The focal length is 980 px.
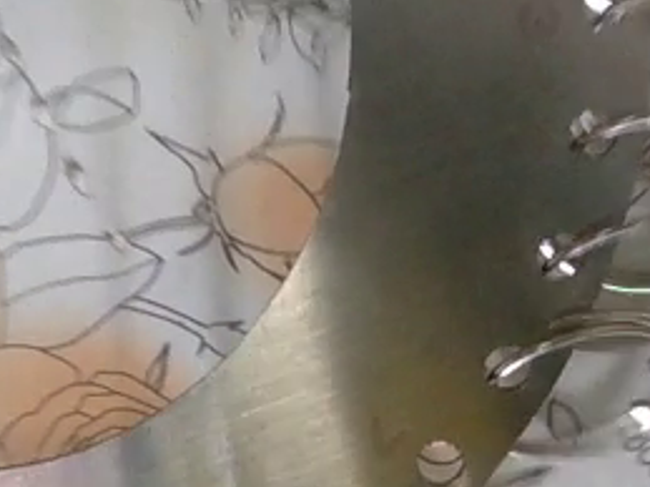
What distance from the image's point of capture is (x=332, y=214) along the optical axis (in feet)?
0.34

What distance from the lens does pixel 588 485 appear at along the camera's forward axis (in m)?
0.11

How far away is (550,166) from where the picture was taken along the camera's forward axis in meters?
0.10

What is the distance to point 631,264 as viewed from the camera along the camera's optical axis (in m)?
0.10

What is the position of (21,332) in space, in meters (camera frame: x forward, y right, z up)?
(0.112, -0.035, -0.010)

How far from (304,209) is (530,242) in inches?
0.94

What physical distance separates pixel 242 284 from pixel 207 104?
0.02 m

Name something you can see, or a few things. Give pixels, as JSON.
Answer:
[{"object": "wide flat grey ring", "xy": [402, 325]}]

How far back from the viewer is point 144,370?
11.2 cm

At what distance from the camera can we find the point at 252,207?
107 mm

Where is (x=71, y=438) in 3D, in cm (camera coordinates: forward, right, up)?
(11.4, -3.0, -2.3)

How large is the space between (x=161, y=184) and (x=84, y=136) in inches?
0.40

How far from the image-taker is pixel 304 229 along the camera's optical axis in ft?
0.35

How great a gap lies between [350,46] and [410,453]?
0.04 m

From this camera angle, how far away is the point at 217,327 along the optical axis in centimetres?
11.0
